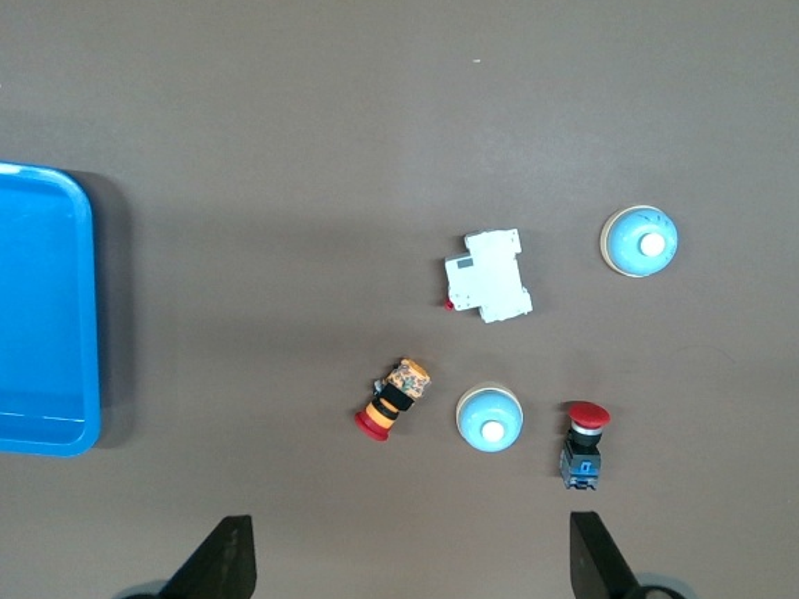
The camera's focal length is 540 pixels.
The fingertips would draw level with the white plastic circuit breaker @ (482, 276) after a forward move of 0.307 metres.
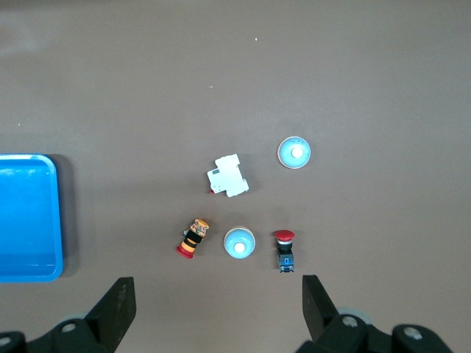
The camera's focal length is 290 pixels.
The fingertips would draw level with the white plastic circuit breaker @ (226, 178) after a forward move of 0.390 metres.
